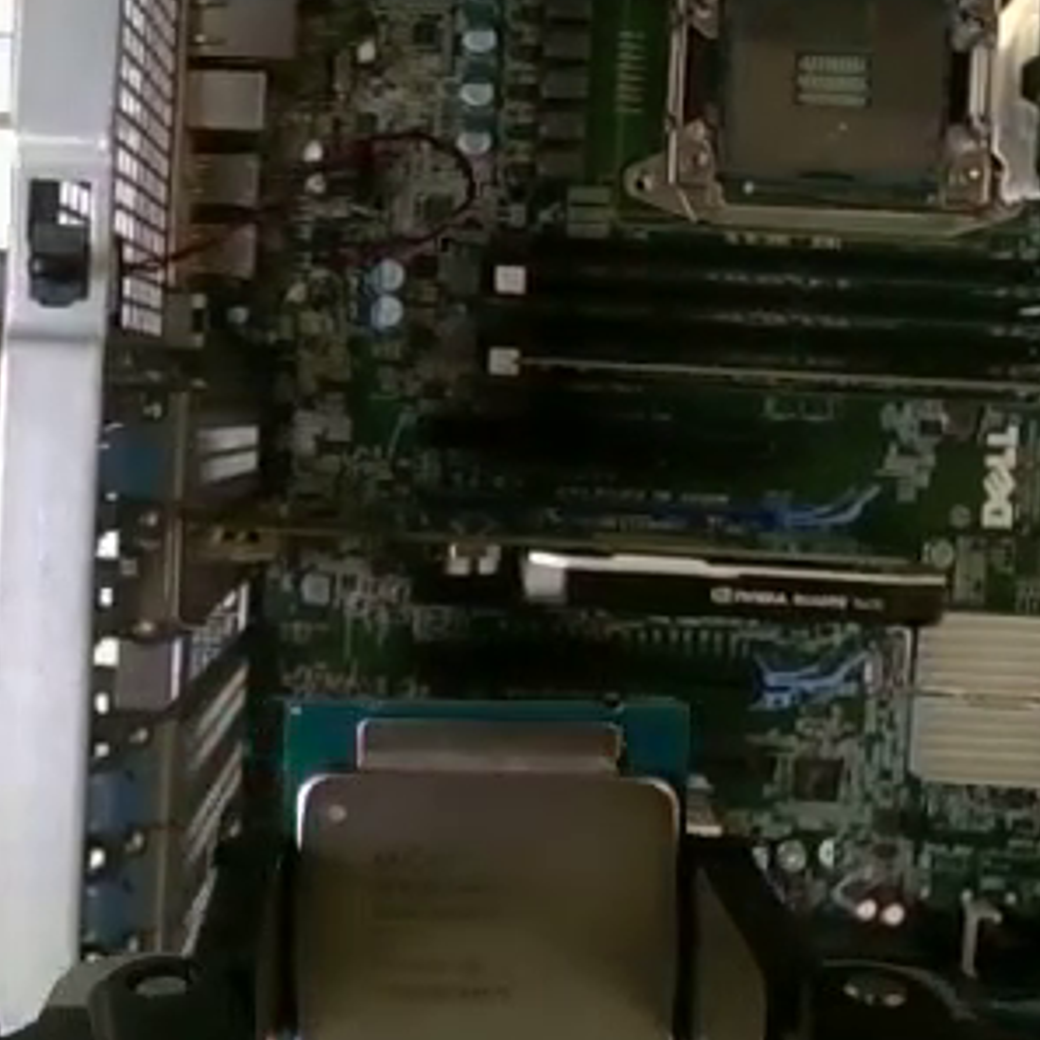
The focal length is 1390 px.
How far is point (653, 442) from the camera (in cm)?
36.4
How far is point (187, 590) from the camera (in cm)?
27.1
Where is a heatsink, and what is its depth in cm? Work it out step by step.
Location: (992, 698)
Edge pixels: (997, 785), (1008, 614)
Size in pixels = √((1008 - 997)² + (785 - 614)²) = 171 px
Physical size ≈ 4.5 cm
Distance = focal length · physical size / size in pixels = 1390 · 4.5 / 171 = 36.6 cm
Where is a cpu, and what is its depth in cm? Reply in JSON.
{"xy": [477, 936], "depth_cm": 15.6}
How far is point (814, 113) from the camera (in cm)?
35.7
